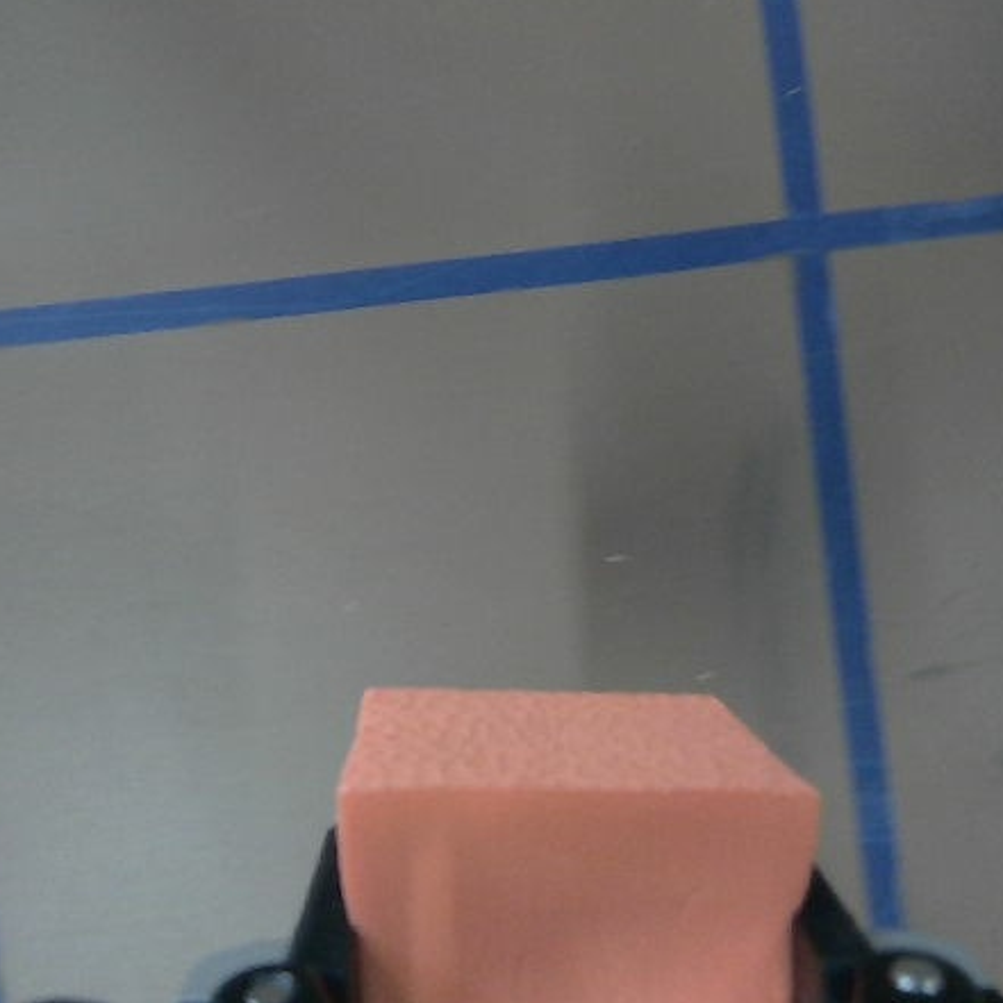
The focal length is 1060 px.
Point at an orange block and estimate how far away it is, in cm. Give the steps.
Location: (576, 865)
Endpoints: (342, 865), (810, 865)
Span in pixels = 810 − 342 = 468 px
Physical span ≈ 5.5 cm
Distance from the camera = focal length × physical span / span in pixels = 1060 × 5.5 / 468 = 12.5 cm
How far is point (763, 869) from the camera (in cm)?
12.3
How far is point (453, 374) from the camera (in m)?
0.28
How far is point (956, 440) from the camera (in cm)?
27.8
